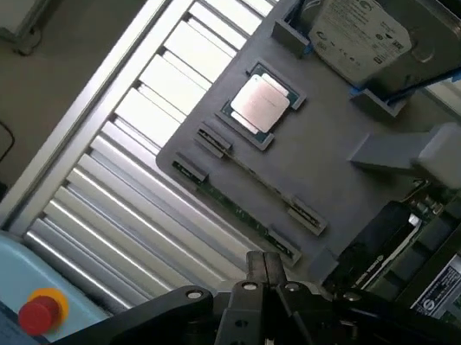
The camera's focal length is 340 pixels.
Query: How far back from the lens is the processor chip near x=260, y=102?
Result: 30.2 cm from the camera.
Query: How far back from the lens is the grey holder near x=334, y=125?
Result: 31.5 cm from the camera.
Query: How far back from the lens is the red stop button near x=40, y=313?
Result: 28.0 cm from the camera.
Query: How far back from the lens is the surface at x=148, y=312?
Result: 9.4 cm from the camera.
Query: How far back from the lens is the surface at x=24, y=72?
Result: 116.5 cm from the camera.
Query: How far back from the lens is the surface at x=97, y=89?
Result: 32.6 cm from the camera.
